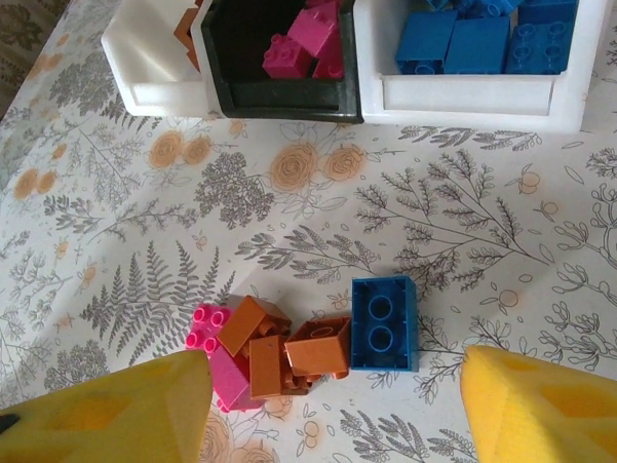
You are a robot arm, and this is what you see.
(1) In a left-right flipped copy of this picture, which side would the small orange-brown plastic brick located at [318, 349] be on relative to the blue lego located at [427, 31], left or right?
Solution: right
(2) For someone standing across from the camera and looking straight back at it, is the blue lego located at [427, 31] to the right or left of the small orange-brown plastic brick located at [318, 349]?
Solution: left
